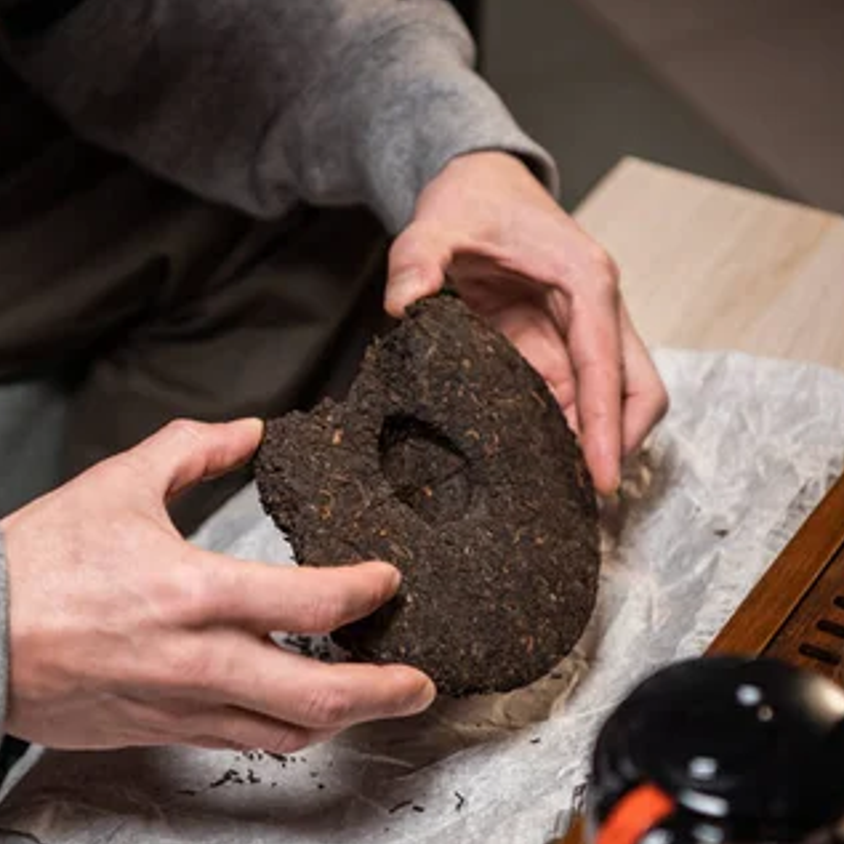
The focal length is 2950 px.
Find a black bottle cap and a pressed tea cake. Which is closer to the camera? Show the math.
Black bottle cap: at (738, 749), depth: about 90.8 cm
Pressed tea cake: at (443, 504), depth: about 126.4 cm
Compare the depths: 90.8 < 126.4
Answer: black bottle cap
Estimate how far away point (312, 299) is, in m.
1.555
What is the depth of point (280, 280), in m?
1.561
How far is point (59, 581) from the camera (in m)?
1.142
